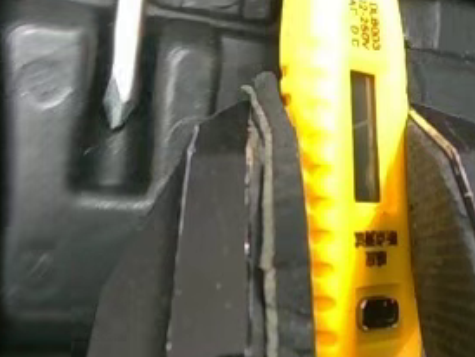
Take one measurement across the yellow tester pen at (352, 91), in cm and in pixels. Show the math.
Real size: about 1.7 cm
Opposite edges: (282, 97), (406, 88)
Size in pixels = sqrt((406 - 282)^2 + (97 - 88)^2) = 124 px
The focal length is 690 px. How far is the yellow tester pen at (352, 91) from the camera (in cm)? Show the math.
Distance from the camera = focal length * real size / size in pixels = 690 * 1.7 / 124 = 9.5 cm
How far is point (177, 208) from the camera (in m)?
0.069
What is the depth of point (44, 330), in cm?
9.4
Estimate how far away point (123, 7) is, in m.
0.106
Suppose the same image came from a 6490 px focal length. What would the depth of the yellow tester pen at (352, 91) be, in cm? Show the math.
Distance from the camera = focal length * real size / size in pixels = 6490 * 1.7 / 124 = 89.0 cm
